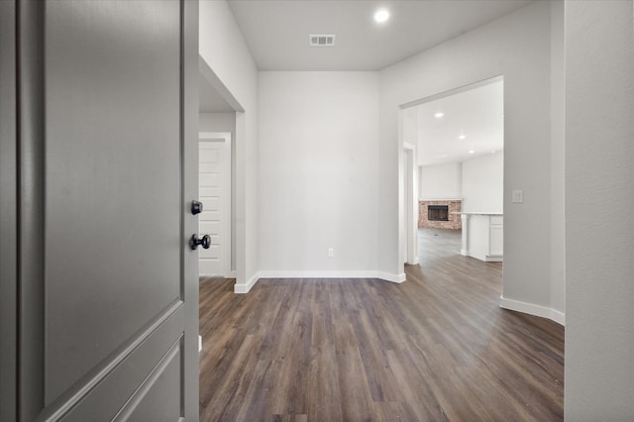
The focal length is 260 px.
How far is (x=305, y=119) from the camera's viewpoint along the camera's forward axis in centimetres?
369

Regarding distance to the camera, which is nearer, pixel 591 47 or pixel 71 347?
pixel 71 347

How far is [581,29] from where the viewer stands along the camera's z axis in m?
0.79

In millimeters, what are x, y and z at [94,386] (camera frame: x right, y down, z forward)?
(-432, 341, 497)

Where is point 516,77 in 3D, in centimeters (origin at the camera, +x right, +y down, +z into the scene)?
(200, -133, 256)

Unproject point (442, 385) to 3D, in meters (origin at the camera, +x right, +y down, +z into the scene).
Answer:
(0.74, 1.03, 1.51)

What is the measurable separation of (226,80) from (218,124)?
1.67 metres

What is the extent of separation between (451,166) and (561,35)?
10.2m

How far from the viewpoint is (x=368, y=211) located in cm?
371

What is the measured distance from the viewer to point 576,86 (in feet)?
2.64

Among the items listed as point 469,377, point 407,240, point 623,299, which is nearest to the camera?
point 623,299

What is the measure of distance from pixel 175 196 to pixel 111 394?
0.52m

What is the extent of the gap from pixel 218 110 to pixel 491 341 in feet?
13.9

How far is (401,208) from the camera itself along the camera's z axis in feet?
11.8

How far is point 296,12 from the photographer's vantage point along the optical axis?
2590 millimetres

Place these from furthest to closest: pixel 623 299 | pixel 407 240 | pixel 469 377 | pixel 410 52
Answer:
pixel 407 240, pixel 410 52, pixel 469 377, pixel 623 299

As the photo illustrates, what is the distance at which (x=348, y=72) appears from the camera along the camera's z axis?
3.69 m

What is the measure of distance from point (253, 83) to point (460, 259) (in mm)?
4835

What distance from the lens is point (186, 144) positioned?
90cm

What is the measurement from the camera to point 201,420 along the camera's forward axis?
4.11 ft

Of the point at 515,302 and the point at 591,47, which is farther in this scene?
the point at 515,302

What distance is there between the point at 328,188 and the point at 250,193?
3.63ft

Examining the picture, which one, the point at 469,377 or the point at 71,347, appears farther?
the point at 469,377
